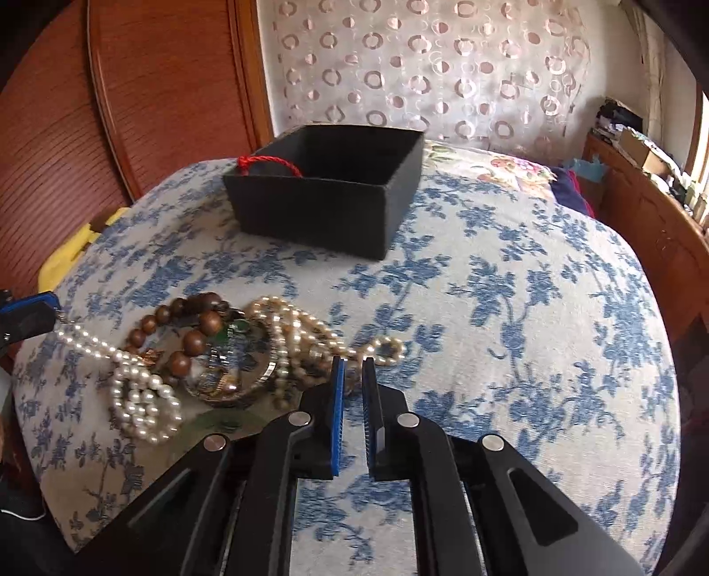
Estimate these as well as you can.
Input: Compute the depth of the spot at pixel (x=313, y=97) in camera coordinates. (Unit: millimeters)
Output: 1693 mm
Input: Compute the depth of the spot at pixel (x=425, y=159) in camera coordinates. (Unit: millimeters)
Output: 992 mm
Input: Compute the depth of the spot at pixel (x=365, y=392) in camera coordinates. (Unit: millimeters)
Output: 96 mm
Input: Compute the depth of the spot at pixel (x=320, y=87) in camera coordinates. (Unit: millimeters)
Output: 1617 mm
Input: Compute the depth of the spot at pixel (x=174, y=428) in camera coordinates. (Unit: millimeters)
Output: 113 mm
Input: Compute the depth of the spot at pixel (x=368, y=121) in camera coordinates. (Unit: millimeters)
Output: 1749 mm
